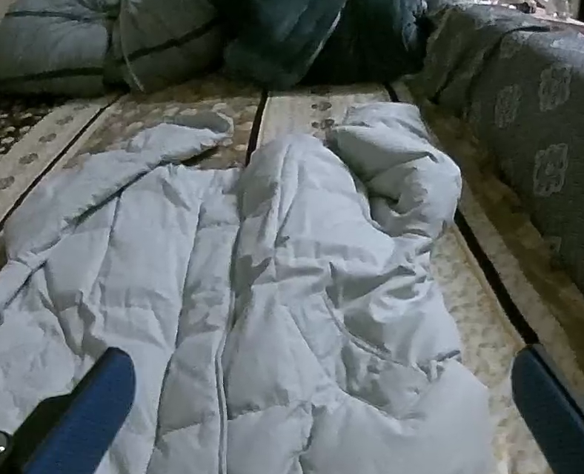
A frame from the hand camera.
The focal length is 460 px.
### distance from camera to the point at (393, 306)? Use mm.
395 millimetres.

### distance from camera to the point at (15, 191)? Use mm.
757 millimetres.

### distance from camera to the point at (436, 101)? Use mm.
917 millimetres.

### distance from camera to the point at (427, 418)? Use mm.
285 millimetres.

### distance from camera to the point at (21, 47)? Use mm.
1117 millimetres.

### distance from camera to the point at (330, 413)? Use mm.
305 millimetres.

